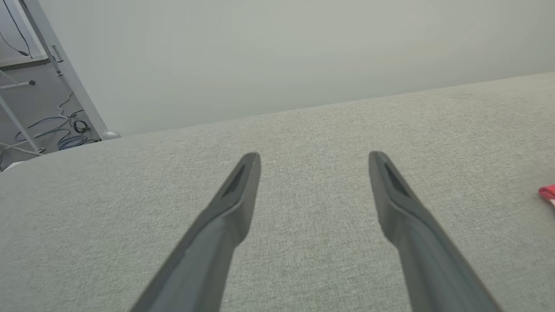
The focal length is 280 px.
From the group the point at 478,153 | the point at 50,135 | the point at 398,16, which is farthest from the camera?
the point at 50,135

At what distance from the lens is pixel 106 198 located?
11.68 inches

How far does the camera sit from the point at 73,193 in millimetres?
316

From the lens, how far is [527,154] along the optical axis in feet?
0.804

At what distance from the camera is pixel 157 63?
0.605 m

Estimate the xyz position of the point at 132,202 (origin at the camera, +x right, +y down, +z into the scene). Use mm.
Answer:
(-142, 46, 284)

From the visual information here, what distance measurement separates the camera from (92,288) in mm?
215

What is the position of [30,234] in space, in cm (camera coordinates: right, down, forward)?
(-23.3, 7.5, 27.5)

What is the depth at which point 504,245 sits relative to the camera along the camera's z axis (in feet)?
0.592

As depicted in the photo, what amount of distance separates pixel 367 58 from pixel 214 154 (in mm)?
425

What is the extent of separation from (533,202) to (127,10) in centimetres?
68.7

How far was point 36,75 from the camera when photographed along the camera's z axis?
90.54 inches

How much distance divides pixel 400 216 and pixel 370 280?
131 mm

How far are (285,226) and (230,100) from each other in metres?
0.481

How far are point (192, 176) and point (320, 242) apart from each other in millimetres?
161

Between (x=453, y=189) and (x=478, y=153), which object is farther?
(x=478, y=153)

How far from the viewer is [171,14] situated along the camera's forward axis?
54.1 cm

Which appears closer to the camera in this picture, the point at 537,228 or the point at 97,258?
the point at 537,228

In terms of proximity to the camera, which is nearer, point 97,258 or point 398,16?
point 97,258

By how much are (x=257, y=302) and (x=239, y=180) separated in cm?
12.8

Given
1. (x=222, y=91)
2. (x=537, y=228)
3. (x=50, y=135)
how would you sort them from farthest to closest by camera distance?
(x=50, y=135)
(x=222, y=91)
(x=537, y=228)

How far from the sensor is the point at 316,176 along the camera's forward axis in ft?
0.885

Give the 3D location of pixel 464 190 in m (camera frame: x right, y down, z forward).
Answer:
(0.164, 0.031, 0.224)
